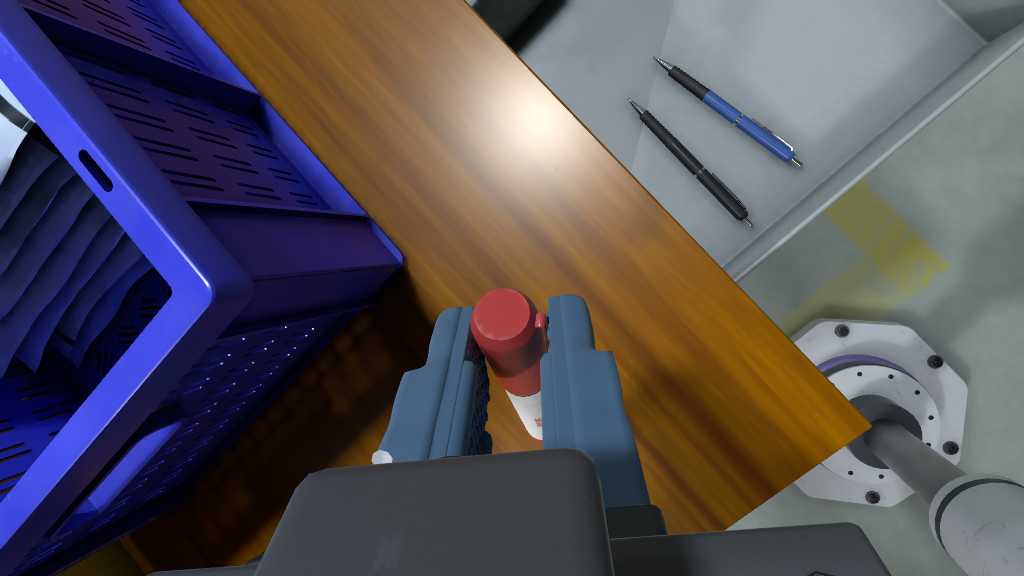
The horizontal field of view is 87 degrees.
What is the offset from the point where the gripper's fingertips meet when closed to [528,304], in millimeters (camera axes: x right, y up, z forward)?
(3, 11, -20)

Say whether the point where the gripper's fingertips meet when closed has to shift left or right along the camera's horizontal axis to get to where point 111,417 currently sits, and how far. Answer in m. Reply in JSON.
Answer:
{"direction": "left", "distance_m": 0.160}

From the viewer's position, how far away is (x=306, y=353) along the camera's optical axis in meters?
0.39

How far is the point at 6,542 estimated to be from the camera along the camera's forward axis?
234 mm

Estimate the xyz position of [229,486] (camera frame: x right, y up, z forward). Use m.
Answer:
(-0.222, -0.156, 0.424)

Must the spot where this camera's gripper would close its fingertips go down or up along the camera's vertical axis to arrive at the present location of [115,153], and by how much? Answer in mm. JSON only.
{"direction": "up", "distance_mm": 68}

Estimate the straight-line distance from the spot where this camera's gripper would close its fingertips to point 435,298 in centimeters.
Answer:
21.8

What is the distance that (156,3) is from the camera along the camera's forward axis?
1.300ft

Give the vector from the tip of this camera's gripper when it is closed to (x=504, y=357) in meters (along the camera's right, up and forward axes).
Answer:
(-0.004, -0.002, -0.017)

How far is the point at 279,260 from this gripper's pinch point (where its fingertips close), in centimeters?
14.9

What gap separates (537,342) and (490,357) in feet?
0.04

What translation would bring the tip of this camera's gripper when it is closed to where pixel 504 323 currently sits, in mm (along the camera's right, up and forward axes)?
(-3, 7, -22)

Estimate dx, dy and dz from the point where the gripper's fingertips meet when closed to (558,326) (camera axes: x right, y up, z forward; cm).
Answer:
(1.0, 0.6, -2.2)

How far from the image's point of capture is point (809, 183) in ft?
1.35

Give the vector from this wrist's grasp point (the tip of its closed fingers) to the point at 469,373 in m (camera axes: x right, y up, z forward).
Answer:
(-0.011, -0.004, -0.034)

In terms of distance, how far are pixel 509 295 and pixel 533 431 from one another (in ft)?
0.36

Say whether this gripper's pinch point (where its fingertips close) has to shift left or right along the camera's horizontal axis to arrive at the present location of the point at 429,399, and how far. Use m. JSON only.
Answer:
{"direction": "left", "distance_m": 0.019}

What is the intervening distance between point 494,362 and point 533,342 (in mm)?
14

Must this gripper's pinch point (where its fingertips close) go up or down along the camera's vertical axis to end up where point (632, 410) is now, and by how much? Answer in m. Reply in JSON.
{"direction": "down", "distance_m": 0.062}

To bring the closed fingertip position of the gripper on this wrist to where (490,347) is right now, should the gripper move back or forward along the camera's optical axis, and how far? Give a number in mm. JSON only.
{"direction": "back", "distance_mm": 21}
